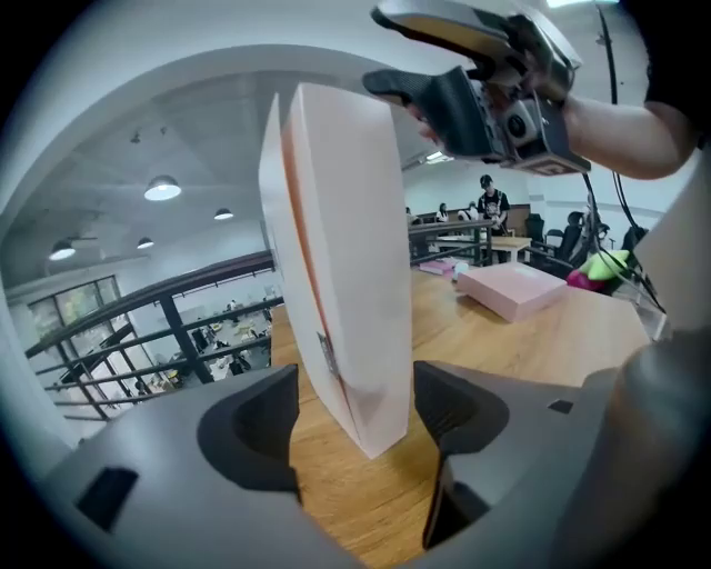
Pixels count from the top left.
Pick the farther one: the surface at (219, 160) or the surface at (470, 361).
Looks like the surface at (219, 160).
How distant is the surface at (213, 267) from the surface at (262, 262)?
Around 22 cm, point to point.
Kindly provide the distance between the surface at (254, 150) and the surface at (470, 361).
I get 533 cm.
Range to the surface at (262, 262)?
I'd estimate 67 cm.
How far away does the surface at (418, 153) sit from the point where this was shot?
About 440 cm.
